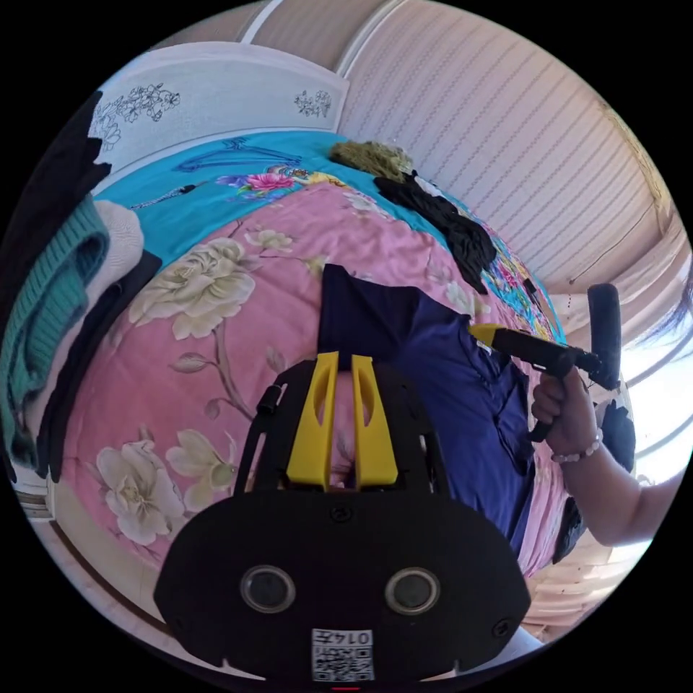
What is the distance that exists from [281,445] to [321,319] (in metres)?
0.225

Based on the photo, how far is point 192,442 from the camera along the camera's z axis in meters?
0.151

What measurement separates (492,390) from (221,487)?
49.3 centimetres

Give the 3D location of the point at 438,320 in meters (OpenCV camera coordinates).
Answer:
(0.170, -0.065, 0.366)

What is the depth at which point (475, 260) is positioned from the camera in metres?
0.620

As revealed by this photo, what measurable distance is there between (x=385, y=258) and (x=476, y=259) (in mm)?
490

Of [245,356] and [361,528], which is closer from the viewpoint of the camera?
[361,528]

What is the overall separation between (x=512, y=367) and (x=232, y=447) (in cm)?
60.8

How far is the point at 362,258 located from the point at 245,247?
210 mm

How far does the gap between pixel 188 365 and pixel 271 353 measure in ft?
0.316

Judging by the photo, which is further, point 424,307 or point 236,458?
point 424,307

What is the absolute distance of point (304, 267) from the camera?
1.002 ft

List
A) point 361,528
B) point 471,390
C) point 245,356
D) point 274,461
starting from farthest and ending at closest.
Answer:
point 471,390 → point 245,356 → point 274,461 → point 361,528

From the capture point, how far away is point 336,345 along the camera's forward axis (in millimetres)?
270

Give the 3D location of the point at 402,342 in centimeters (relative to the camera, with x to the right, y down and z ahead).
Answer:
(8.1, -1.8, 30.7)

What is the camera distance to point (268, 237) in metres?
0.311

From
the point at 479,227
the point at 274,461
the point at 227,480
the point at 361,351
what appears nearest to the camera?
the point at 274,461

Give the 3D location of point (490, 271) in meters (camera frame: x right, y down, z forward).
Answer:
(0.616, -0.359, 0.723)

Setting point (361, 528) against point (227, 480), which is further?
point (227, 480)

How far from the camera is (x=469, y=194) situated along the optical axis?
1.161 metres

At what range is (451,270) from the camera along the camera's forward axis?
498 mm

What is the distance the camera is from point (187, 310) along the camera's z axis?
0.661ft

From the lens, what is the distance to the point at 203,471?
0.478ft
